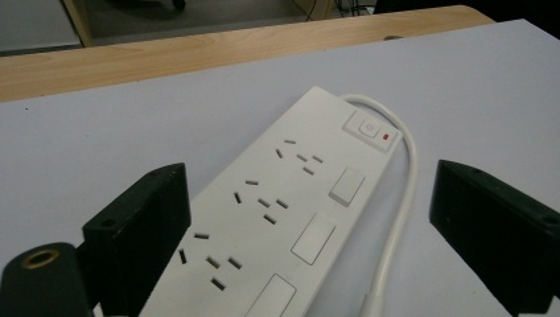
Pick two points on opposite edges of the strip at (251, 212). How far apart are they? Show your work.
Actual size ≈ 8.5 cm
Endpoints: (207, 188), (335, 259)
Size in pixels = √((335 − 207)² + (259 − 188)²) = 146 px
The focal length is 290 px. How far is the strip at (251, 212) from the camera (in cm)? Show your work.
Depth = focal length × actual size / size in pixels = 290 × 8.5 / 146 = 16.9 cm
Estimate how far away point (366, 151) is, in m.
0.210
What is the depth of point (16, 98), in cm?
25.3
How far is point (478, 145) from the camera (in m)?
0.266
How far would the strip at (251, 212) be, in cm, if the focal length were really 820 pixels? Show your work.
Depth = focal length × actual size / size in pixels = 820 × 8.5 / 146 = 47.7 cm
